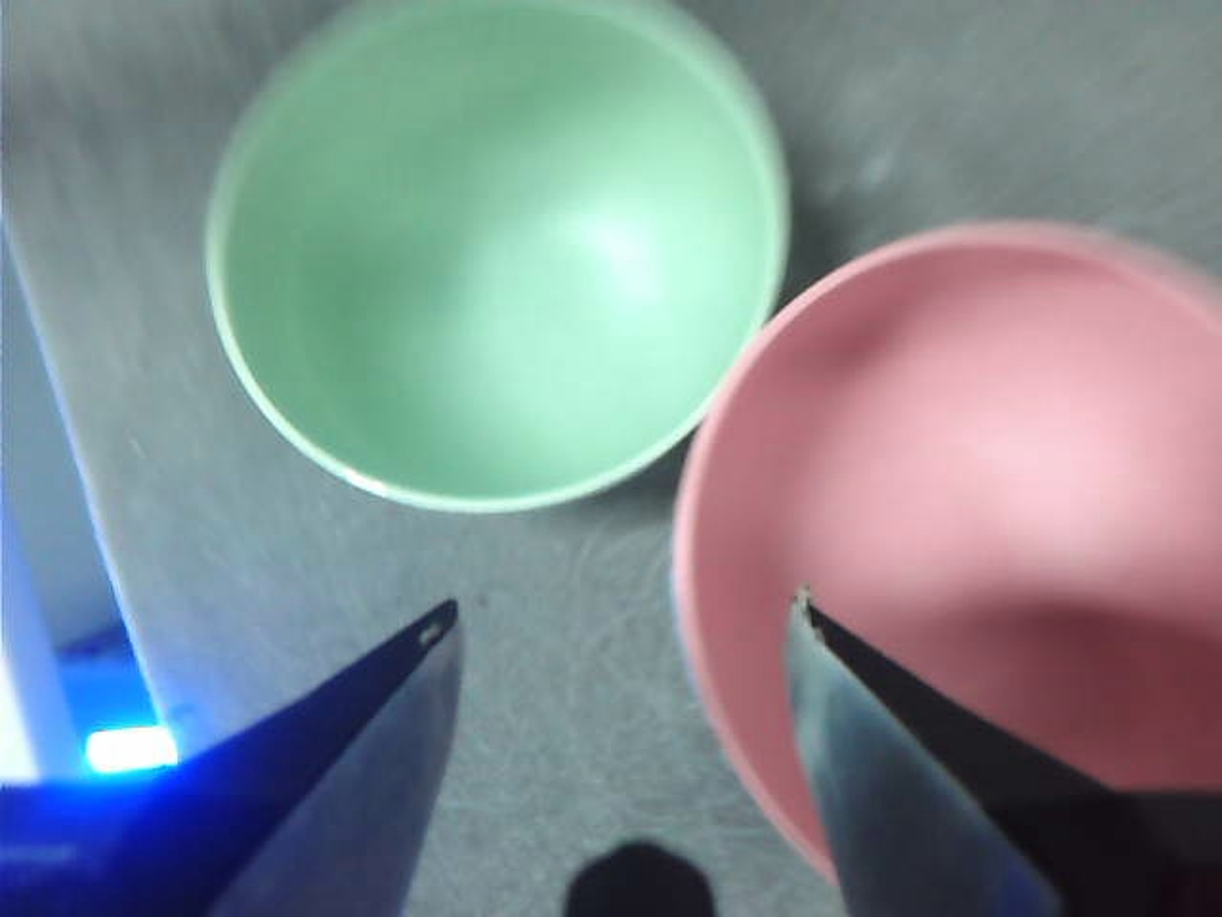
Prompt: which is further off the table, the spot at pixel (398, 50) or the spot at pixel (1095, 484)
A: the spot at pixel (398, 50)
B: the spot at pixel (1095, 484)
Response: A

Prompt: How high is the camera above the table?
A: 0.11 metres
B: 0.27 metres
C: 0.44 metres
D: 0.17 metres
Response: B

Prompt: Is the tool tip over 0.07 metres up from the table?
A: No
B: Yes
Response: B

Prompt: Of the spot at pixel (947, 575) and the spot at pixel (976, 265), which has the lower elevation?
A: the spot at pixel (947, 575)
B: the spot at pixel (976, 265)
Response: A

